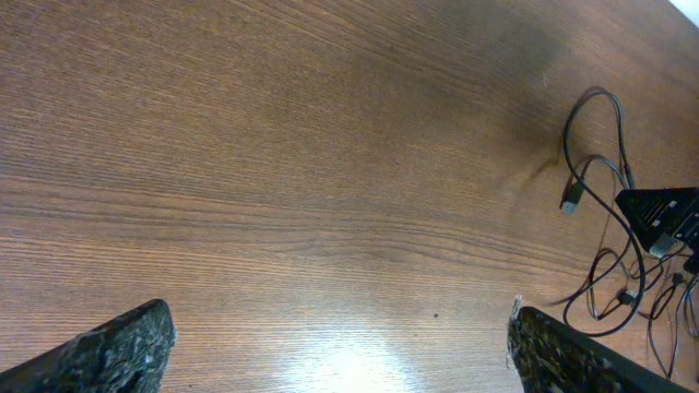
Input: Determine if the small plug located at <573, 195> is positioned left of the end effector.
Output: no
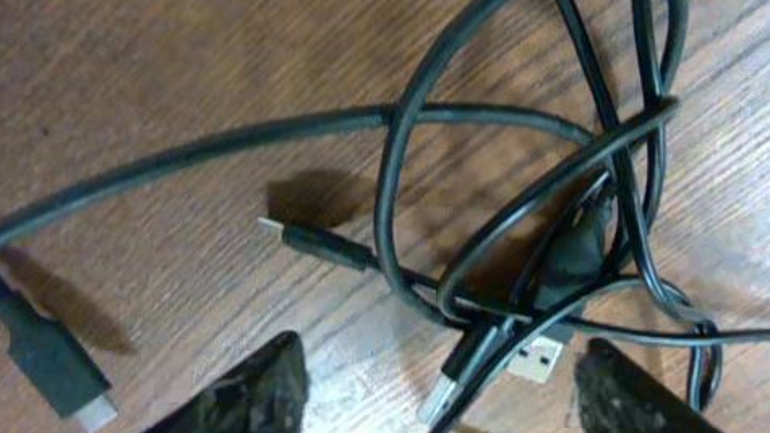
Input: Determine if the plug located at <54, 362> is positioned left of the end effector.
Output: yes
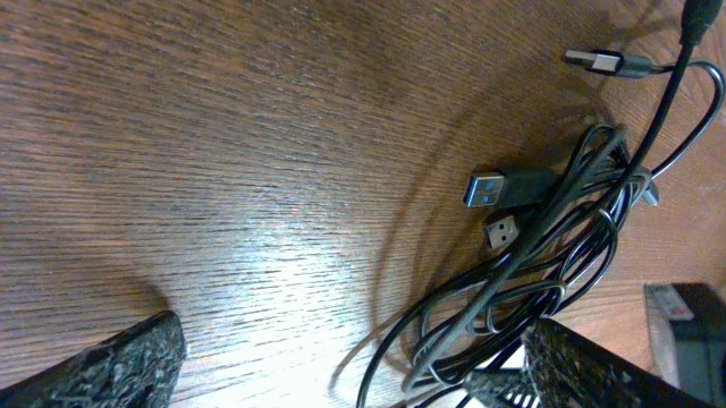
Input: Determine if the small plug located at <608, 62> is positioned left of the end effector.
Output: no
